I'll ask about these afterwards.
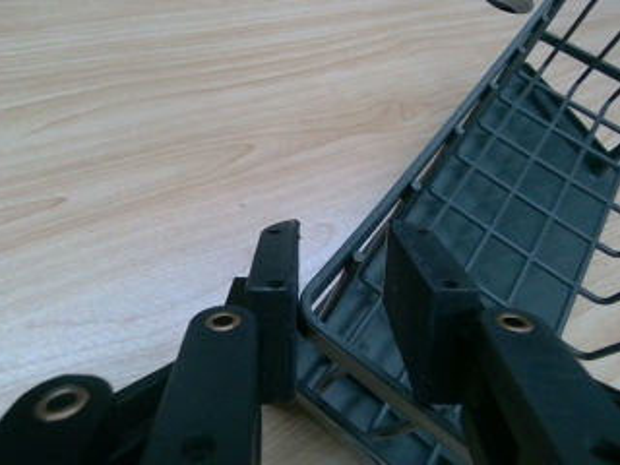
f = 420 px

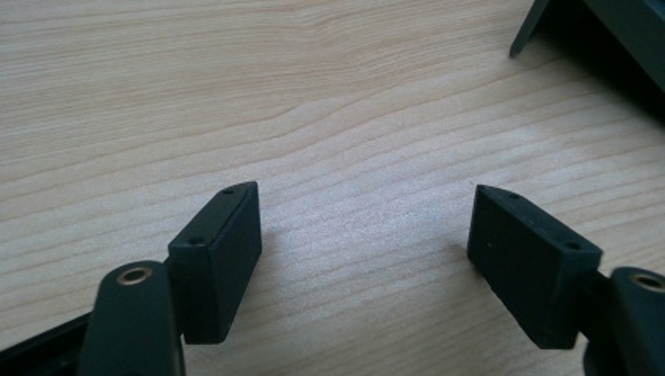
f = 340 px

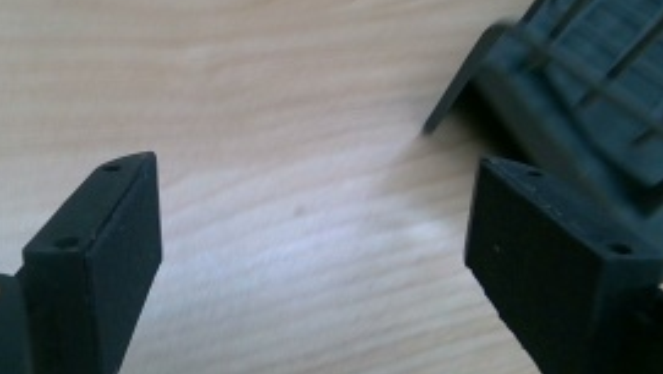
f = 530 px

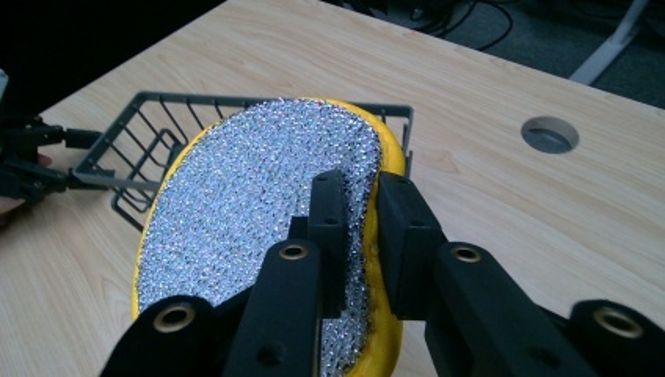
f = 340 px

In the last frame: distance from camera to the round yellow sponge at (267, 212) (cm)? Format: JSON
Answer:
{"answer_cm": 12.1}
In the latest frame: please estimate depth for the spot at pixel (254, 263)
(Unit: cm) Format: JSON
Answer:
{"answer_cm": 10.9}
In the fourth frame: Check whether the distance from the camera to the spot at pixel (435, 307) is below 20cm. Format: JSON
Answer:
{"answer": true}
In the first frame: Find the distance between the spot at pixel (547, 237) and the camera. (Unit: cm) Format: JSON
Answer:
{"answer_cm": 22.2}
